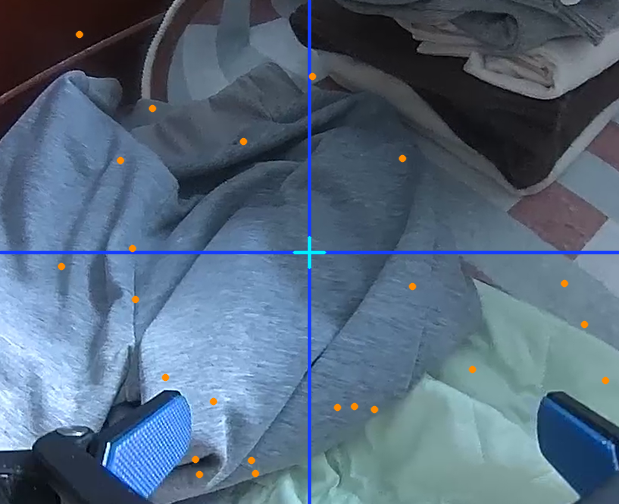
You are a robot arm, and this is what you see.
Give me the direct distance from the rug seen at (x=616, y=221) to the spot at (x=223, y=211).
That's roughly 31.7 centimeters.
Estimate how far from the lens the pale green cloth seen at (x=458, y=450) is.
About 29.6 centimeters.
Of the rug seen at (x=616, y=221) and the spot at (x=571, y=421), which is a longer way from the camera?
The rug seen at (x=616, y=221) is the farther one.
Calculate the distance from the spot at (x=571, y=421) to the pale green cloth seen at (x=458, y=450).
Around 20.2 centimeters.
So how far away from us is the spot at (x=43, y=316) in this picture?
Somewhere near 36.5 centimeters.
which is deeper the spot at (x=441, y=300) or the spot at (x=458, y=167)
That would be the spot at (x=458, y=167).
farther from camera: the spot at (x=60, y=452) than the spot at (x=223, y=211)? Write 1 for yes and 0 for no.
0
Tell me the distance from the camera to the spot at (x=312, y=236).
Depth: 37.6 centimeters.
